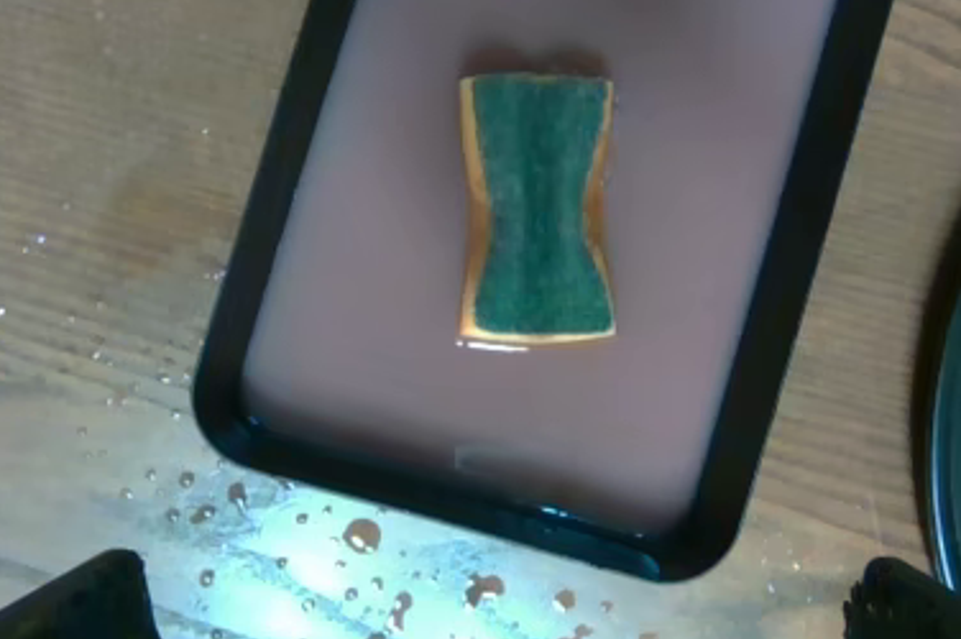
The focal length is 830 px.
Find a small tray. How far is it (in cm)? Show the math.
Location: (701, 180)
Opposite edges: (286, 73), (827, 228)
Apparent size = √((827 - 286)² + (228 - 73)²) = 563 px
Real size ≈ 21.0 cm
Distance = focal length · real size / apparent size = 830 · 21.0 / 563 = 31.0 cm
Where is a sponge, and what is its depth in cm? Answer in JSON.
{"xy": [540, 208], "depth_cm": 28.4}
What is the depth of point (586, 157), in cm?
28.7
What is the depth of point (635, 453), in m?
0.314
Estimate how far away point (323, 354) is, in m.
0.305
